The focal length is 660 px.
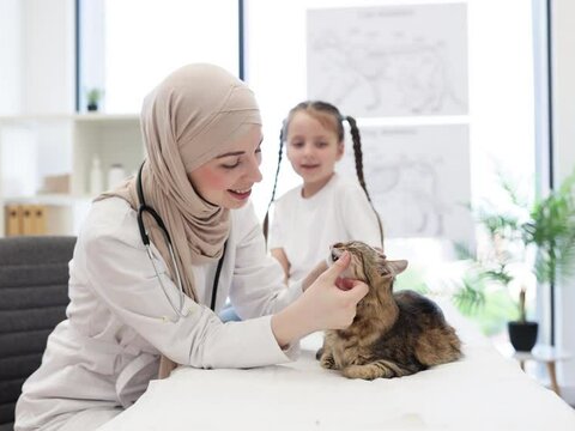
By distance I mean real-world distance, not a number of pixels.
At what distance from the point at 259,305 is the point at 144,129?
0.55m

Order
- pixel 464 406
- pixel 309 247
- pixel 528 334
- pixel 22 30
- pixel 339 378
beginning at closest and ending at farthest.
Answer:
pixel 464 406
pixel 339 378
pixel 309 247
pixel 528 334
pixel 22 30

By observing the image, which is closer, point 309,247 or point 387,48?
point 309,247

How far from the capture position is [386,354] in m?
1.30

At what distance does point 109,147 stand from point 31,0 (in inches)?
49.8

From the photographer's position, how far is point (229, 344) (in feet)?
4.19

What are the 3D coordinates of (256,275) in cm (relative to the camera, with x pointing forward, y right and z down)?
(171, -8, 16)

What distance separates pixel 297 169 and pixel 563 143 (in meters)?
2.33

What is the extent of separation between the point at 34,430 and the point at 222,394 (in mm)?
617

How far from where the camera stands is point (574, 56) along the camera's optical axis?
4217mm

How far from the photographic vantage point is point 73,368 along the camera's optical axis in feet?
4.77

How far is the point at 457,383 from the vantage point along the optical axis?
114cm

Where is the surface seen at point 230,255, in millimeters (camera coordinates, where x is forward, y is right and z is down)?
(1619, -140, 99)

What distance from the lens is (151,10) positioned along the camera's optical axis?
475 centimetres

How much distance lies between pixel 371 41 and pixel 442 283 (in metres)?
1.68

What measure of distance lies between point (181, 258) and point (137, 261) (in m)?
0.12

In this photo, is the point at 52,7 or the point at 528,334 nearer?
the point at 528,334

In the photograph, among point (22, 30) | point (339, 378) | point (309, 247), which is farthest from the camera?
point (22, 30)

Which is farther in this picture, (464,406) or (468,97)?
(468,97)

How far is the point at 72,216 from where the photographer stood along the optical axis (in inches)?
173

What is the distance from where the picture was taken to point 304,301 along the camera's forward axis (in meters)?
1.25

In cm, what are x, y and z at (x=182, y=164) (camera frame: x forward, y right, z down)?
(143, -23, -11)

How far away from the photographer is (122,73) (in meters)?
4.79
